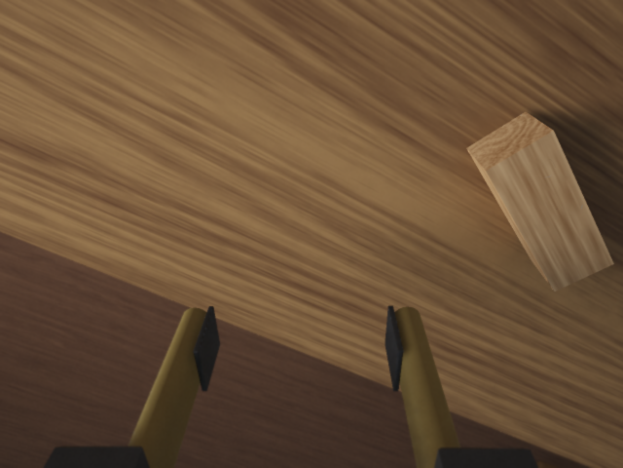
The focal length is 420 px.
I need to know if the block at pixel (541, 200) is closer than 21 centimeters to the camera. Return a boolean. true
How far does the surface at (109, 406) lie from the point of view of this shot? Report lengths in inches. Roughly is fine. 52 inches
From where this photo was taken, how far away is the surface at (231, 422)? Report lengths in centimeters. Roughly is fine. 136 centimeters
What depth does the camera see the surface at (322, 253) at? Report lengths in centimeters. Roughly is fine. 19 centimeters
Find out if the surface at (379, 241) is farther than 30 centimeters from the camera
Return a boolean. false
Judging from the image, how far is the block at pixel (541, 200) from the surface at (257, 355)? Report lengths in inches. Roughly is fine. 44 inches
